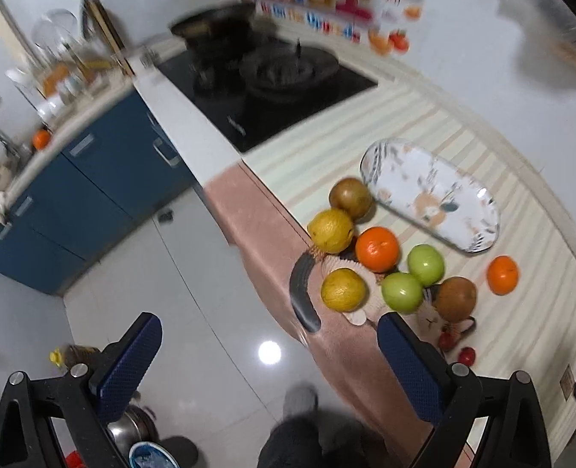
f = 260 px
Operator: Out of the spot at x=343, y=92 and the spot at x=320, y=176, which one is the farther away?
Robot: The spot at x=343, y=92.
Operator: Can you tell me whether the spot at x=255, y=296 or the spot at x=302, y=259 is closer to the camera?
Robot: The spot at x=302, y=259.
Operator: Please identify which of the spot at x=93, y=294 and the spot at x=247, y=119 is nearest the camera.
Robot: The spot at x=247, y=119.
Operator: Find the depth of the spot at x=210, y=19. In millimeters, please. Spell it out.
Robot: Seven hundred eleven millimetres.
